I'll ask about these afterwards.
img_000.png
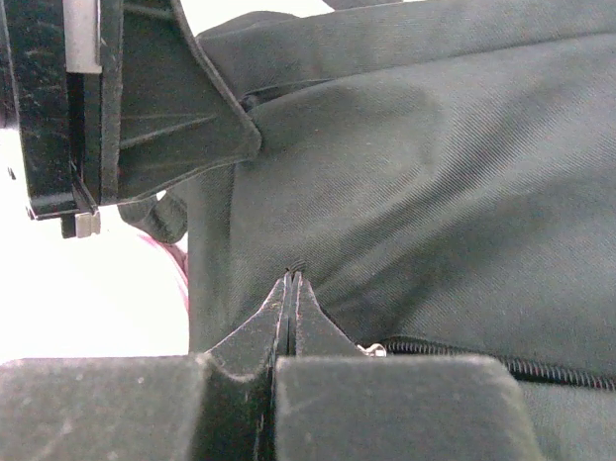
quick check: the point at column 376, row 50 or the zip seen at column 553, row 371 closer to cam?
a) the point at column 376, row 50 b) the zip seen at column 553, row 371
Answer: b
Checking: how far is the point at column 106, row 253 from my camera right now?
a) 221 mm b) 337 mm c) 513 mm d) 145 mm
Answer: a
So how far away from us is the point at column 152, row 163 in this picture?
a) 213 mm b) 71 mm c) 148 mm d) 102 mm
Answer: c
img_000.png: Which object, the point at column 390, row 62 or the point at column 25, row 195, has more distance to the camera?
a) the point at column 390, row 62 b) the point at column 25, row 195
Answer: a
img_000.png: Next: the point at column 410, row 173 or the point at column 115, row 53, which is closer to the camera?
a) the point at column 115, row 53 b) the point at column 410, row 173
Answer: a
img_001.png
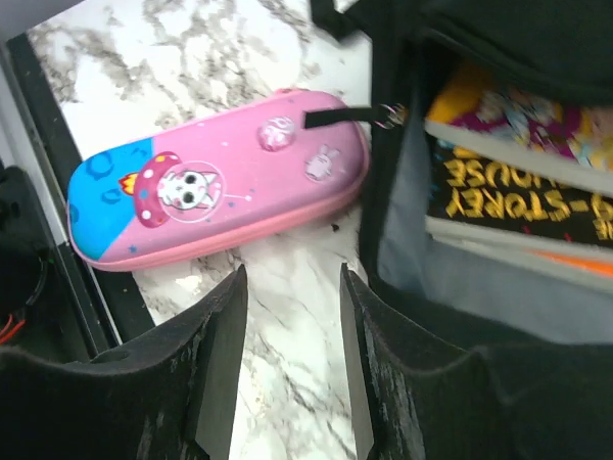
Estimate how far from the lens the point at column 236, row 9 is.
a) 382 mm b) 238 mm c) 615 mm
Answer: a
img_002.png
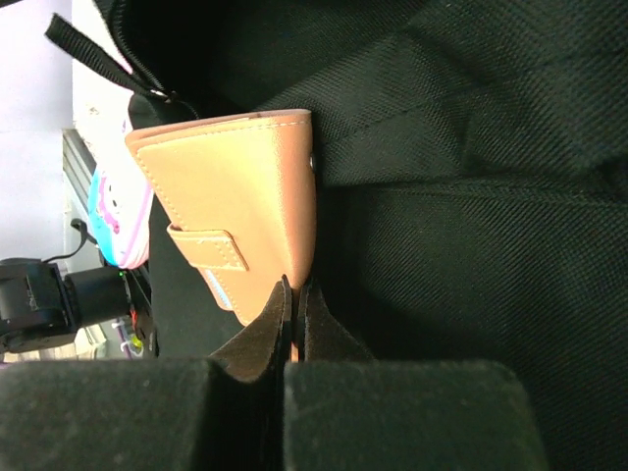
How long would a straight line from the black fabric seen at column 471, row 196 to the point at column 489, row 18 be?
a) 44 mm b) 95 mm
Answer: a
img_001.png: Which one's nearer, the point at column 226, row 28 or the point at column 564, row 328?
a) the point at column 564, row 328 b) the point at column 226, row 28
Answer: a
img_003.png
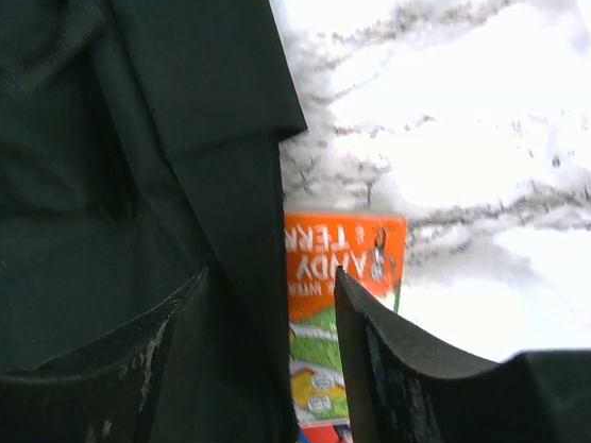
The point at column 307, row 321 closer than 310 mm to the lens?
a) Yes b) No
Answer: a
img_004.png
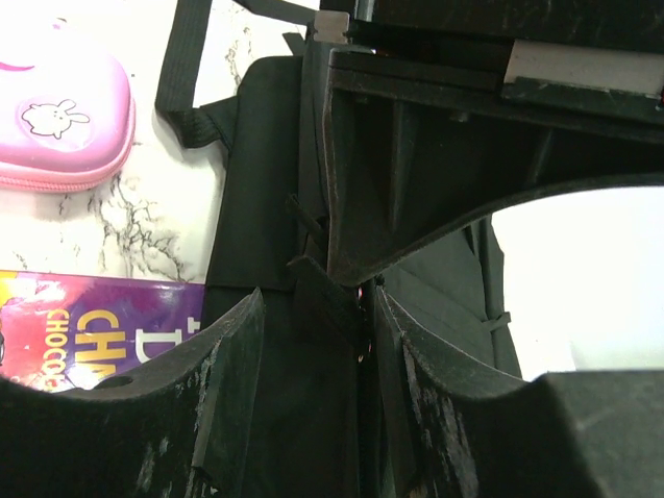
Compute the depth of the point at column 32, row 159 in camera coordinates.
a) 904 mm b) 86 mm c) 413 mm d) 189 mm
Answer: d
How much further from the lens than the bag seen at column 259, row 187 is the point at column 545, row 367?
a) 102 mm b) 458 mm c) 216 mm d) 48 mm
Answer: c
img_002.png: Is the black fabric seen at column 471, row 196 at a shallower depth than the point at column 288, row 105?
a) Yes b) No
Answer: a
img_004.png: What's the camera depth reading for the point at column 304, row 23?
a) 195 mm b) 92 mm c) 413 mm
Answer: c
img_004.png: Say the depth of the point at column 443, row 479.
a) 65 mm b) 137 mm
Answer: a
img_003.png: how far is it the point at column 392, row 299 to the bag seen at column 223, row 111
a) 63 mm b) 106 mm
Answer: b
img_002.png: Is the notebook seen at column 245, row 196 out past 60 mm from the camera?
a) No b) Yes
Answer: b
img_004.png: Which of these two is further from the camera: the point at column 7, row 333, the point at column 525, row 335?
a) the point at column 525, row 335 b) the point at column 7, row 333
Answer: a
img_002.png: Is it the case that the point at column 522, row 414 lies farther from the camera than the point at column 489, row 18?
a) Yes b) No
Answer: b
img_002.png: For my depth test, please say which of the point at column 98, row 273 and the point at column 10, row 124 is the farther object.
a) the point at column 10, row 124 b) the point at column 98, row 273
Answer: a
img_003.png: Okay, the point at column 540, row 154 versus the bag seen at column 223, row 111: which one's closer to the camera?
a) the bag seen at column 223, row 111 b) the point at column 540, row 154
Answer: a
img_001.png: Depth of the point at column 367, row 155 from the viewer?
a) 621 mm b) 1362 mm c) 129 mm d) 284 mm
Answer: d
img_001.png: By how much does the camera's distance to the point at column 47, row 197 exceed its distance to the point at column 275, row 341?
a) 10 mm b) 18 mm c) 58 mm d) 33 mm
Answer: c
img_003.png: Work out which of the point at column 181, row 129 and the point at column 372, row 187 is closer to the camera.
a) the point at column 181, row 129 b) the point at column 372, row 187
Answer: a
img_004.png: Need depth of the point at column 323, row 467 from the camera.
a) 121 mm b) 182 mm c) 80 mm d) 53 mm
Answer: b
